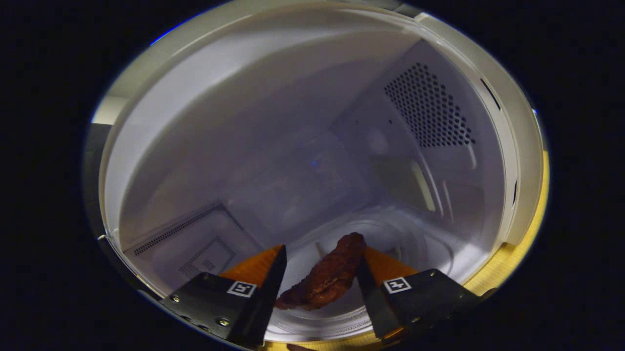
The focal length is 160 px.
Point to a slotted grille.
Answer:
(174, 230)

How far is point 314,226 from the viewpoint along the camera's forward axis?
253 mm

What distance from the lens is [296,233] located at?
252mm

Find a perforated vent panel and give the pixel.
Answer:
(429, 107)

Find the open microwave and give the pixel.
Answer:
(510, 127)

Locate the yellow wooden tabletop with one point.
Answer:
(532, 230)

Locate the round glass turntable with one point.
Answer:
(406,234)

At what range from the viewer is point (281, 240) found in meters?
0.252

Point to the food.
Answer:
[326,279]
